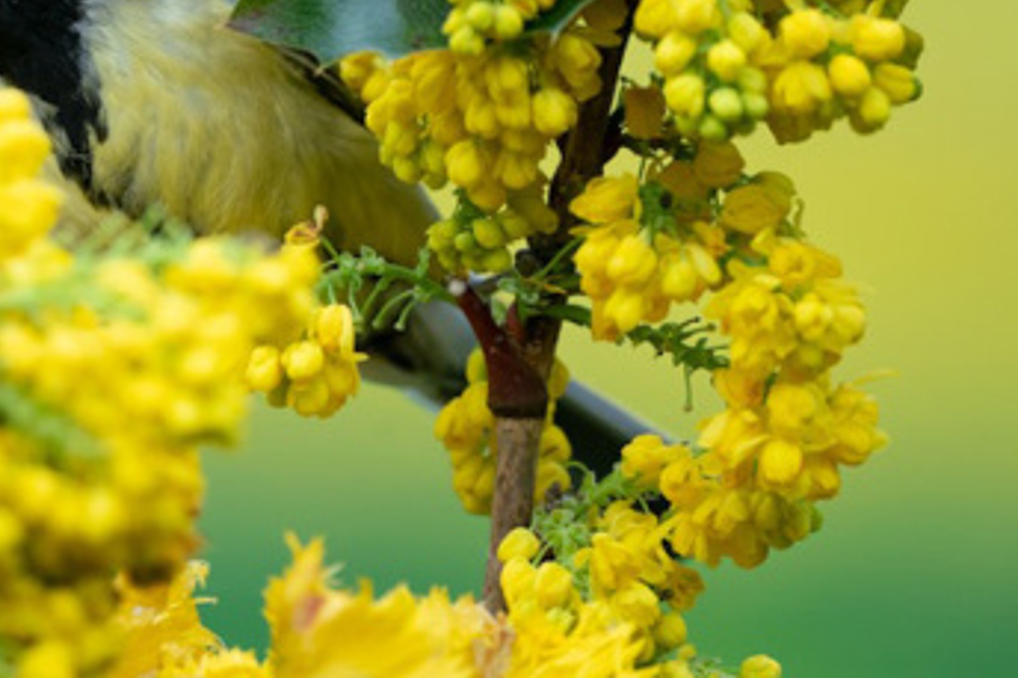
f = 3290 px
From the viewpoint of this photo, the yellow flower cluster @ [759, 344] is 32 cm away.
From the viewpoint of this photo, the great tit bird is 44 cm away.
From the viewpoint of this photo, the brown branch @ [537, 339] is 35 cm away.
From the viewpoint of this photo, the spot at pixel [294, 22] is 33 cm away.
From the viewpoint of this photo, the spot at pixel [374, 19] is 32 cm away.
From the viewpoint of this photo, the spot at pixel [267, 66] is 45 cm away.
